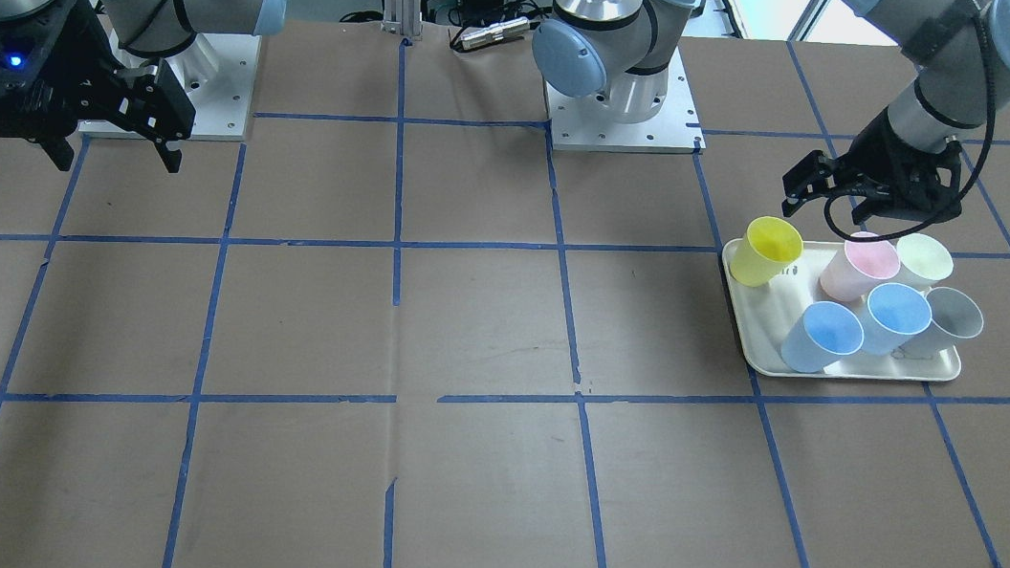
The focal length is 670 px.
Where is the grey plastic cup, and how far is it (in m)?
(954, 316), 0.894 m
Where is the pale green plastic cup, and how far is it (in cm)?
(922, 260), 93.9 cm
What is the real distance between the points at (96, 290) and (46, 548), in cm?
33.6
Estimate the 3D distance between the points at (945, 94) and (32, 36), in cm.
73.4
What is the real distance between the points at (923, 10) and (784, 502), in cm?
54.6
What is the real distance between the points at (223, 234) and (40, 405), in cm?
32.2
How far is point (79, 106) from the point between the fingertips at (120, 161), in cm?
8.7
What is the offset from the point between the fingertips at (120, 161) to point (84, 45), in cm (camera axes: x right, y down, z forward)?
3.8, -5.1, -12.5
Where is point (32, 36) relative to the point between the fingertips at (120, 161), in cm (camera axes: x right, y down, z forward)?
2.1, -4.5, -15.3
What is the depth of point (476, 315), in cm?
91.5
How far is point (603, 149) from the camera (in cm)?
108.1
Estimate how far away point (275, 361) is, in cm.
87.1
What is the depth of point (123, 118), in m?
0.496
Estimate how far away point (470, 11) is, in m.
2.215
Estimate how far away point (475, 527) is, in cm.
77.8
